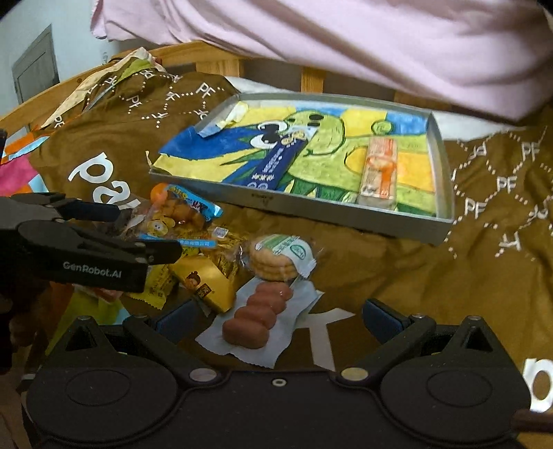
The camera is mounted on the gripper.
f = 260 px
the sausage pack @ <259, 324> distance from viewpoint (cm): 16.5
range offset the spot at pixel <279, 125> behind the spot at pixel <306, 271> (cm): 17.9
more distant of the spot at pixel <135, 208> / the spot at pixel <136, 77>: spot at pixel <136, 77>
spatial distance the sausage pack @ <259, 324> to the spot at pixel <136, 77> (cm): 50.9
